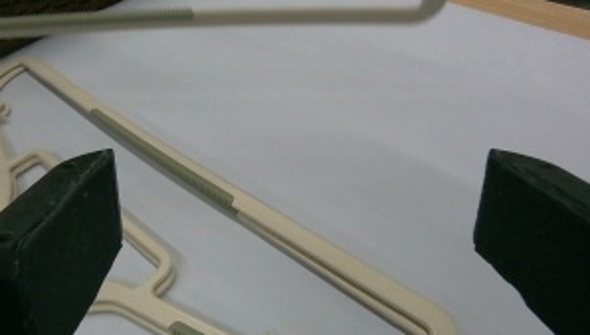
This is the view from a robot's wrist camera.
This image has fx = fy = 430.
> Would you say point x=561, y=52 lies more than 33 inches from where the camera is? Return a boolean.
false
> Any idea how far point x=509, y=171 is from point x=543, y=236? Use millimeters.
13 millimeters
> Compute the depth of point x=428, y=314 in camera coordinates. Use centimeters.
21.8 centimeters
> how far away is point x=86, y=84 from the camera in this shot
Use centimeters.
35.7 centimeters
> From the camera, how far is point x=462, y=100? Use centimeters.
32.8 centimeters
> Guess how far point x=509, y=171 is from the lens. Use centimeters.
8.8 centimeters
